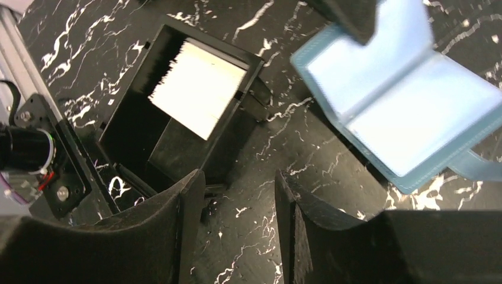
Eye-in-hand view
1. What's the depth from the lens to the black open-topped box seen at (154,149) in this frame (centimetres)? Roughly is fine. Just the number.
32
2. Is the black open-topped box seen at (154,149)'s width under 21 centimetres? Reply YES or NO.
YES
